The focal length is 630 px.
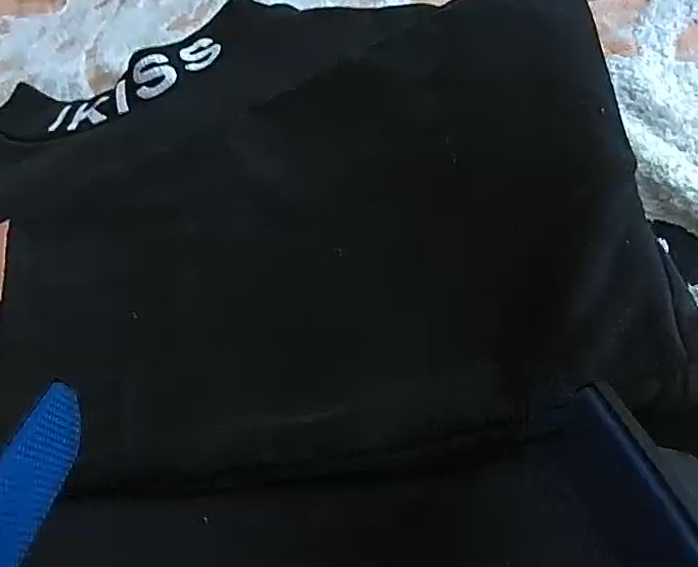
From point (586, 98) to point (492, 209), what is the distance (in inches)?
1.72

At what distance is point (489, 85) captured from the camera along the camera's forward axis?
0.588 feet

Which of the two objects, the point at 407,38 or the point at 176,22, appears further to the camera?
the point at 176,22

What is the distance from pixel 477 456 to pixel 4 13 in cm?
50.2

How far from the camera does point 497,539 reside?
118mm

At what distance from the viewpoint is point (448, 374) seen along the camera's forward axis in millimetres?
141

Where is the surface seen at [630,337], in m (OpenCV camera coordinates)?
(0.060, 0.013, 0.125)

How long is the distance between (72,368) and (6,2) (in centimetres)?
40.8

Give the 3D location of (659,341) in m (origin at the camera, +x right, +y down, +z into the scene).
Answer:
(0.066, 0.014, 0.122)

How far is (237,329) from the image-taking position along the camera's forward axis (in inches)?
6.60

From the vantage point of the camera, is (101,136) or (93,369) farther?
(101,136)

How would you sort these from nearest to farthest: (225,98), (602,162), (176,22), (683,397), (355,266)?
1. (683,397)
2. (602,162)
3. (355,266)
4. (225,98)
5. (176,22)

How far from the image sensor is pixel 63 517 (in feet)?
0.487

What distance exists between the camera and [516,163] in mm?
160

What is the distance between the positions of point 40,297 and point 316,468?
0.408 ft

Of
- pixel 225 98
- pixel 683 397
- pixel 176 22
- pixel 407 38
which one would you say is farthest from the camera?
pixel 176 22

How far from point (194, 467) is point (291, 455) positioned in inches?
0.99

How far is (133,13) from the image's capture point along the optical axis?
0.355 metres

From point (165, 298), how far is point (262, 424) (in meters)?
0.059

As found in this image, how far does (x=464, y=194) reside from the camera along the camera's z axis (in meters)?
0.164

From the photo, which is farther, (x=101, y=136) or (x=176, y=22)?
(x=176, y=22)

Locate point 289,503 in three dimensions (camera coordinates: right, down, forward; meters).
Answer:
(-0.013, 0.050, 0.137)

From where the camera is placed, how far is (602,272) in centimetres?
13.3
